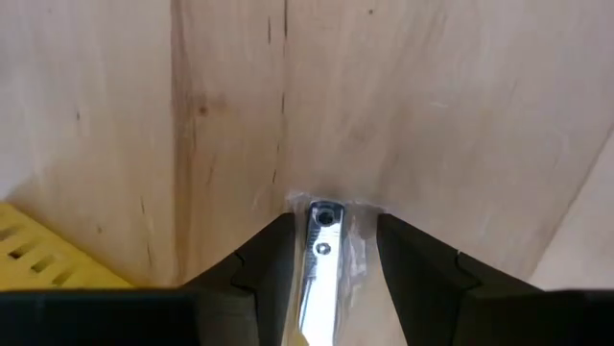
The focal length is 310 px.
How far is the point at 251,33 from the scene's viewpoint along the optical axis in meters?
0.088

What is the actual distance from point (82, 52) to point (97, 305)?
8.5 centimetres

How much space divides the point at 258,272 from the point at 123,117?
0.068 m

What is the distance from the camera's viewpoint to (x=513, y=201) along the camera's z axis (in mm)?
109

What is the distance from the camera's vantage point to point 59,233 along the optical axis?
11.2 cm

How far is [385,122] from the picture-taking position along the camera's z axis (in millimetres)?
98

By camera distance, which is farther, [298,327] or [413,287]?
[298,327]

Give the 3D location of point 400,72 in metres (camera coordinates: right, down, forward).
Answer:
(0.027, -0.031, 0.092)

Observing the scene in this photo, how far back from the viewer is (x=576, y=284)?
0.124m

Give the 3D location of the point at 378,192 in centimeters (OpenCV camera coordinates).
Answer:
(2.4, 0.6, 10.7)

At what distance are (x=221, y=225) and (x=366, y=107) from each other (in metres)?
0.065

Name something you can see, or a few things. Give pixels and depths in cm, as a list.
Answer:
- wrapped metal nail clipper [320, 264]: 11.5 cm
- table [431, 115]: 9.7 cm

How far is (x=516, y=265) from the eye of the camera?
4.73 inches

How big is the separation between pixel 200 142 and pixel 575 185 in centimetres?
12.9

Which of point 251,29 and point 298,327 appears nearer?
point 251,29

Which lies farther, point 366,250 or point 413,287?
point 366,250

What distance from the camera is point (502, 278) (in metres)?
0.062

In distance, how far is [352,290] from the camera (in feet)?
0.406
